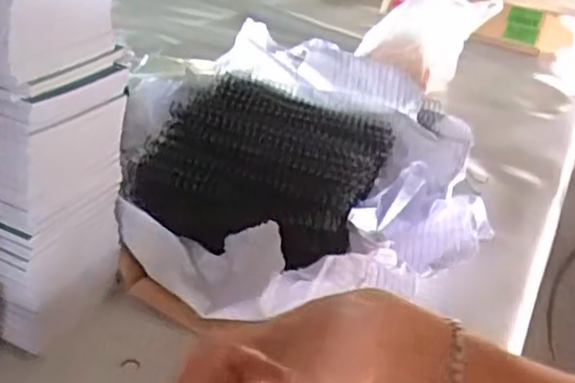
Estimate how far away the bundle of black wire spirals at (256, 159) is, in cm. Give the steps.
Endpoints: (123, 171), (349, 239)
Physical span ≈ 19.6 cm
Apparent span = √((349 − 123)² + (239 − 171)²) = 236 px
Focal length ≈ 680 px
Depth = focal length × physical span / apparent span = 680 × 19.6 / 236 = 56.5 cm
